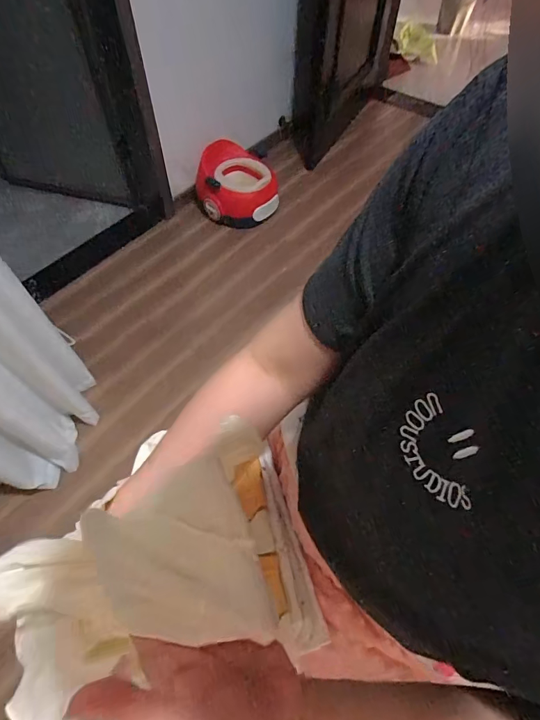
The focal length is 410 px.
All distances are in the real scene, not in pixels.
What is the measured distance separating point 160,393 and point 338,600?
3.129 ft

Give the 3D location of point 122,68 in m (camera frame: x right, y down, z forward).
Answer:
(-0.227, -0.440, 0.593)

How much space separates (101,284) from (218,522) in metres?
1.546

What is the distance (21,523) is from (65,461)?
0.203 meters

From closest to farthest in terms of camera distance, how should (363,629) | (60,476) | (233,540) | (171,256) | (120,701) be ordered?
(120,701) → (233,540) → (363,629) → (60,476) → (171,256)

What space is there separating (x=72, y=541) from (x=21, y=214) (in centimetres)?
142.5

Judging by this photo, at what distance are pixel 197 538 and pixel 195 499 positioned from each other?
0.021 m

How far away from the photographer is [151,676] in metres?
0.199

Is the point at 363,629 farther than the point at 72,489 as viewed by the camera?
No

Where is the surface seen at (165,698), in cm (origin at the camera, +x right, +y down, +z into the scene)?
(-4.9, 15.4, 18.6)

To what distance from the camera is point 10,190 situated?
1.274m

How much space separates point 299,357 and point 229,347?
3.368ft

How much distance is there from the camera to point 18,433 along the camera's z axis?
980 millimetres

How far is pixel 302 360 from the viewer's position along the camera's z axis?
387mm

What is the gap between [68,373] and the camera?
1167 mm

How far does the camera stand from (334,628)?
43.7 centimetres

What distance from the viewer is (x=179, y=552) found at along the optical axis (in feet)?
0.739

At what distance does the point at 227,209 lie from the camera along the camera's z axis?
160.5cm

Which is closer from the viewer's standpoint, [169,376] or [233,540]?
[233,540]

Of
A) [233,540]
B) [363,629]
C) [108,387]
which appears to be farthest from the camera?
[108,387]

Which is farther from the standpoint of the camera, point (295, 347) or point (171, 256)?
point (171, 256)

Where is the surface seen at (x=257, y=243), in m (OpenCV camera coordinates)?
(-0.067, -0.484, 1.676)

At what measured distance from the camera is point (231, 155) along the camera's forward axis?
162.1cm
